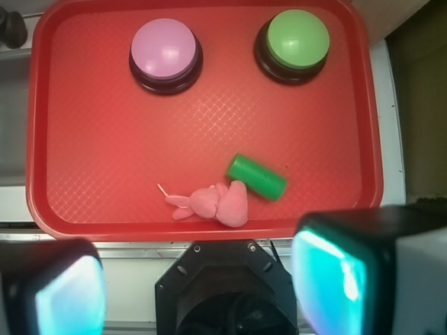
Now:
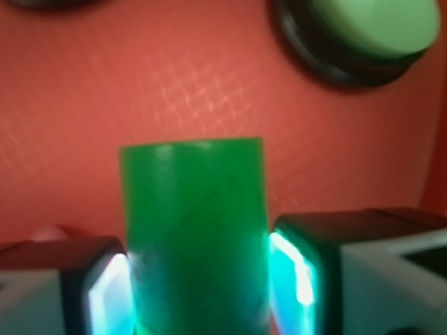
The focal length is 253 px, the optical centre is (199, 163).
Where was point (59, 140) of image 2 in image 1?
[197, 140]
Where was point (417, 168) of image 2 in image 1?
[347, 102]
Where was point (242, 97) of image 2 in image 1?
[259, 101]
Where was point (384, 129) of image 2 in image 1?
[323, 92]
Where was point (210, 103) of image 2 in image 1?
[248, 107]
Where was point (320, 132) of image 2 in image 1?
[296, 103]
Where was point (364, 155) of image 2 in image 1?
[319, 105]
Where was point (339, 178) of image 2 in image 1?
[311, 118]
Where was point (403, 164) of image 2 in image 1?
[339, 103]
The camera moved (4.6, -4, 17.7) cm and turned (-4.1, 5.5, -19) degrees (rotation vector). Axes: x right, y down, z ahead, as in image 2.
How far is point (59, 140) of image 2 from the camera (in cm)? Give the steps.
Same point in image 1: (197, 140)
Lens distortion: small
Without the rotation = (197, 140) rotated by (4.1, -5.5, 19) degrees = (184, 118)
Disparity in x = 184 - 59 = 125 px
Pixels from centre = 184 - 199 = -15 px
Depth = (focal length · move right - pixels from centre · move ahead) / disparity = (253 · 4.6 - (-15) · 17.7) / 125 = (1163.8 - (-265.5)) / 125 = 1429.3 / 125 = 11.4 cm
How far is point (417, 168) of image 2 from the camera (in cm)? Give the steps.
Same point in image 1: (347, 102)
Lens distortion: too large to triangulate
Depth ≈ 13.0 cm
